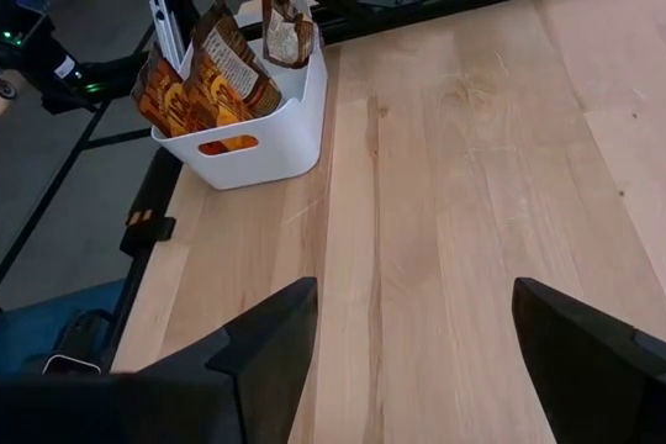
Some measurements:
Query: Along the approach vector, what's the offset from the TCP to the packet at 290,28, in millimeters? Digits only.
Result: 310
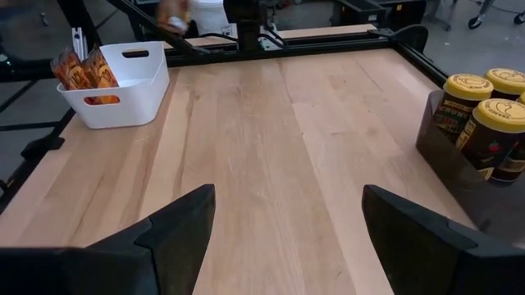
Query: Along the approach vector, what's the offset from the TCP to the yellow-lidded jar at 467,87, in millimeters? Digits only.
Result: 223
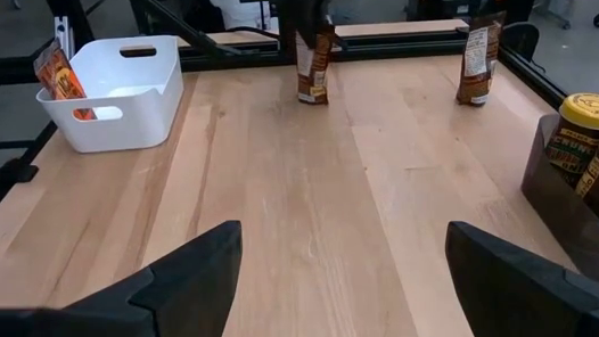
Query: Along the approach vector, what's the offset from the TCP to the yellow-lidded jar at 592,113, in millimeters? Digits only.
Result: 218
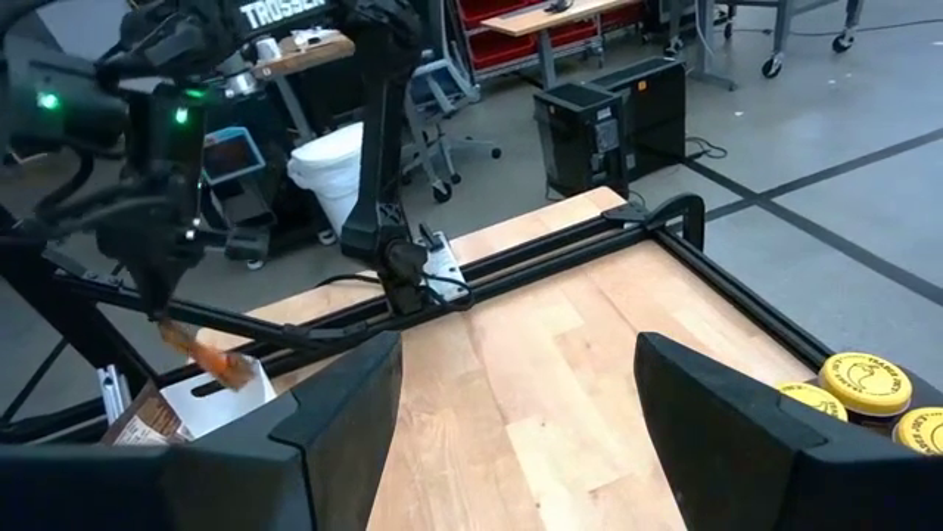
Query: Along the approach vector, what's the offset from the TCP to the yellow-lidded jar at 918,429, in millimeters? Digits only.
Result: 143
